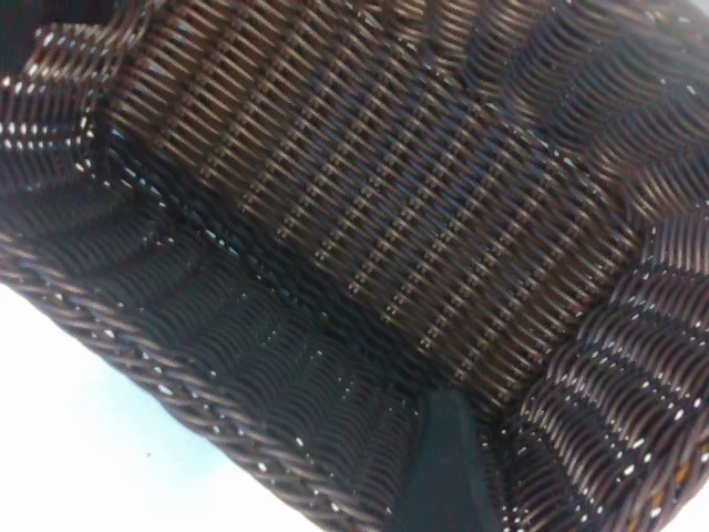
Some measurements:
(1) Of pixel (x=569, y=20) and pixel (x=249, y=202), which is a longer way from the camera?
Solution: pixel (x=249, y=202)
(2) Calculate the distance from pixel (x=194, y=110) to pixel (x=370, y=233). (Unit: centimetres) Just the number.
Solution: 11.4
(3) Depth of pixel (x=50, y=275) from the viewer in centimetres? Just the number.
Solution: 22.2
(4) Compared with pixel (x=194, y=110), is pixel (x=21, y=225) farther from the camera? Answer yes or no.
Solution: no
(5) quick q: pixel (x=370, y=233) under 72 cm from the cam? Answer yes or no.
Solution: yes
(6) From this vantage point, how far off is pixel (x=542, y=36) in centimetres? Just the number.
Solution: 23.7
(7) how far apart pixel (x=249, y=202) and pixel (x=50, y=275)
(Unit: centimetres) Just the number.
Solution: 10.8
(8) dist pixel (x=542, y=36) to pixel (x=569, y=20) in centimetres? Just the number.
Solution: 1.6
